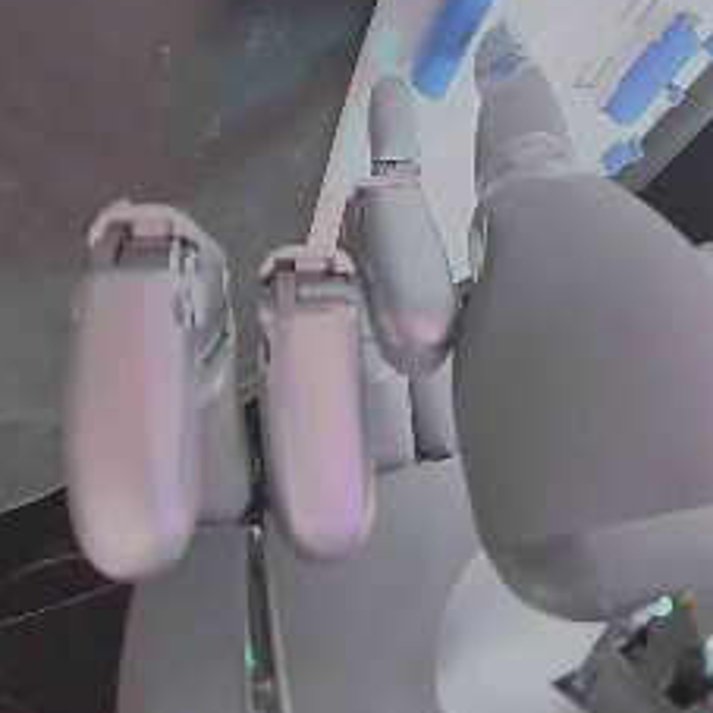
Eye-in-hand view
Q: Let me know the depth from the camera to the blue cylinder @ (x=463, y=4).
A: approx. 10.1 cm
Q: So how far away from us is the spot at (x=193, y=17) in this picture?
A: approx. 9.1 cm
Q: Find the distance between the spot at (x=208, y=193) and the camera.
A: approx. 15.4 cm
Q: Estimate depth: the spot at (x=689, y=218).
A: approx. 66.2 cm
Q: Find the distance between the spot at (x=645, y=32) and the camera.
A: approx. 14.5 cm
